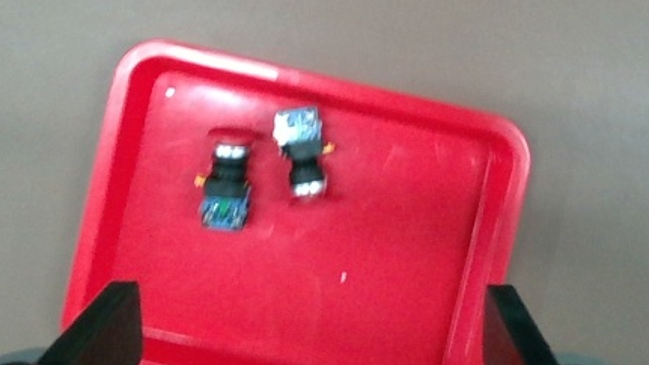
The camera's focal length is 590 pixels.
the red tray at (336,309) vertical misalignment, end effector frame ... 141 mm down
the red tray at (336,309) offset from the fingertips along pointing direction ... 309 mm
